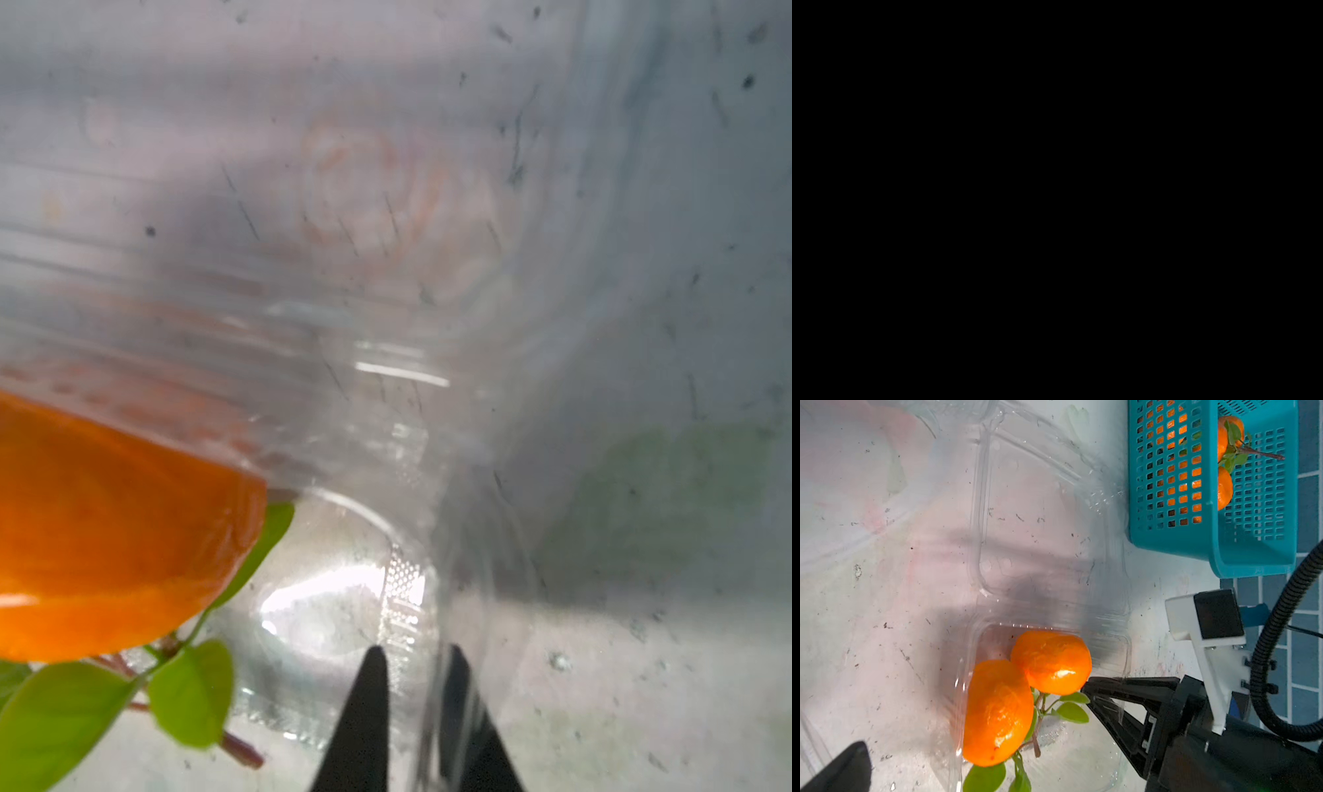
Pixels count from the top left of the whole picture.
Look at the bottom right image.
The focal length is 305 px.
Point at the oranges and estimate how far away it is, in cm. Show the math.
Pixel: (1019, 694)
Endpoints: (966, 710), (1032, 717)
Span in the image = sqrt((1032 - 966)**2 + (717 - 710)**2) = 66 px
Actual span ~ 4.4 cm
Distance = focal length * actual span / span in the image = 305 * 4.4 / 66 = 20.3 cm
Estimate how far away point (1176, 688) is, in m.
0.246
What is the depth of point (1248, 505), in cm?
51.7
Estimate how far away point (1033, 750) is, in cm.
27.6
